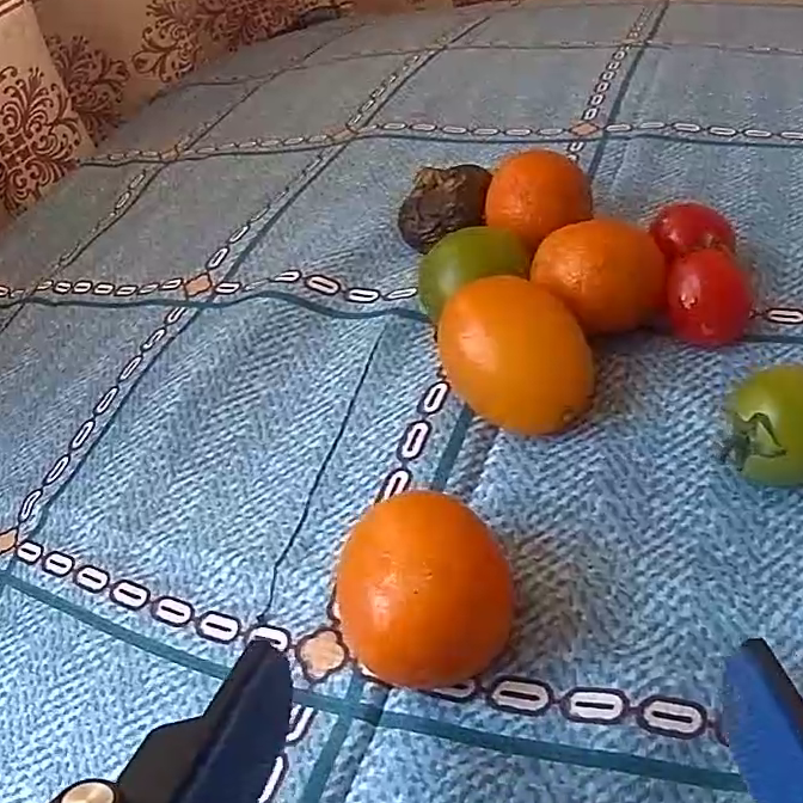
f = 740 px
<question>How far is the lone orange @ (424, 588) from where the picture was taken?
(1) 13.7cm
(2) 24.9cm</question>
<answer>1</answer>
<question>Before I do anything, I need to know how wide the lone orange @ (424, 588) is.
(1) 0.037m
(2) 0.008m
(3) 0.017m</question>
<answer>1</answer>
